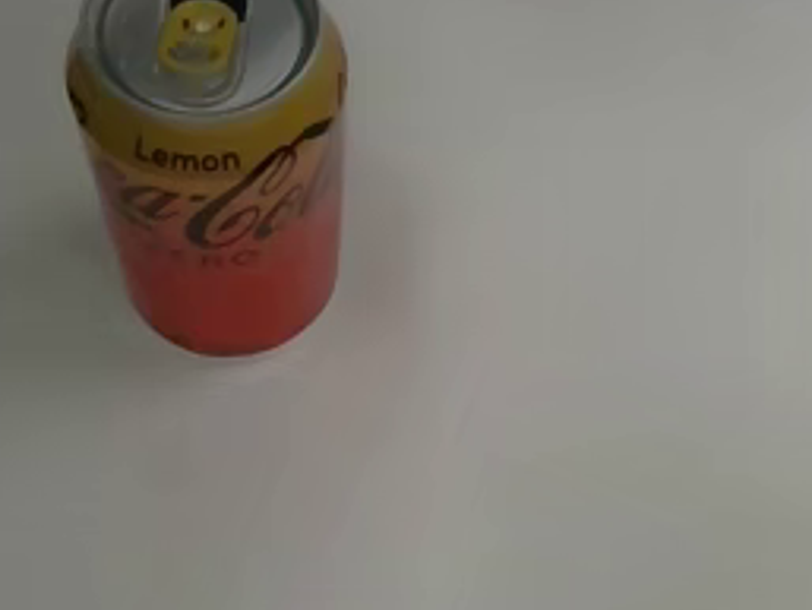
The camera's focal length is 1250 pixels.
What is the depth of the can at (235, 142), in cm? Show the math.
Actual size ~ 5.9 cm
Edges: (86, 142), (342, 142)
Size in pixels = 342 - 86 = 256 px
Depth = focal length * actual size / size in pixels = 1250 * 5.9 / 256 = 28.8 cm
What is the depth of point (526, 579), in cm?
35.5
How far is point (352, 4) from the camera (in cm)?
43.4
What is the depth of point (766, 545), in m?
0.369
